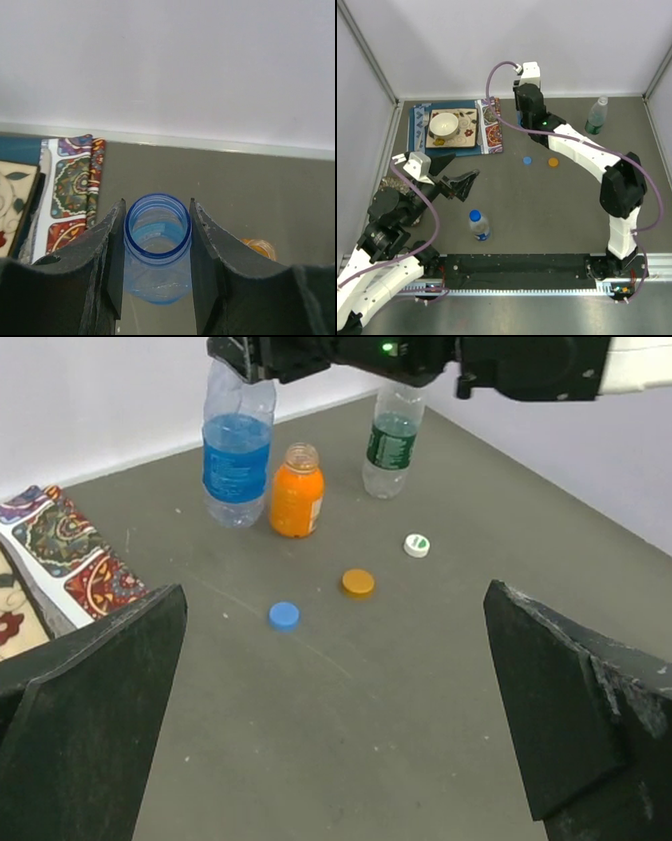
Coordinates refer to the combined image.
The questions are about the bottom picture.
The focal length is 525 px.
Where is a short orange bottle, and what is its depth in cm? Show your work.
Position in the image: (297, 495)
Edges: (296, 536), (300, 443)
Apparent size = √((300 - 296)² + (536 - 443)²) = 93 px
Real size ≈ 11.9 cm
Depth = focal length · real size / apparent size = 525 · 11.9 / 93 = 67.2 cm
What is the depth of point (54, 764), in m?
0.082
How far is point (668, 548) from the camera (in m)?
0.783
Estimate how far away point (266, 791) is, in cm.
44.1
